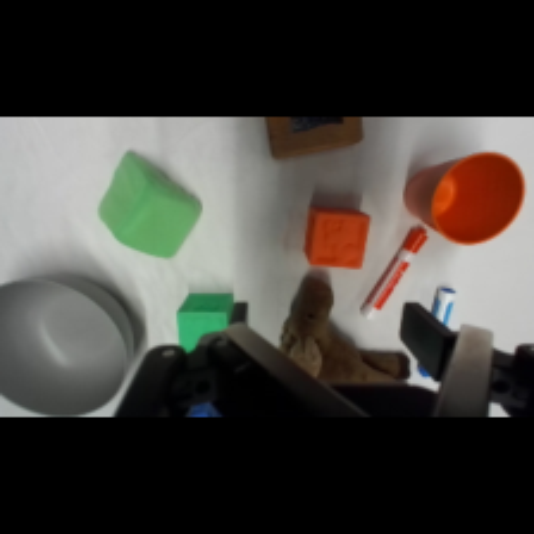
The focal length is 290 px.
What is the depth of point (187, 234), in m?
0.336
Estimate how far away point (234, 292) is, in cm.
36.6
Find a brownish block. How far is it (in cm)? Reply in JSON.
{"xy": [313, 134], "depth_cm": 27.6}
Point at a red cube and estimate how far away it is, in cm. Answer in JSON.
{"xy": [339, 234], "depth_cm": 29.3}
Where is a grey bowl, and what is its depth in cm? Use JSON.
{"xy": [60, 346], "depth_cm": 38.7}
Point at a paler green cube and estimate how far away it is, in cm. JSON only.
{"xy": [148, 206], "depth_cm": 28.9}
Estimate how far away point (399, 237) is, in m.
0.344
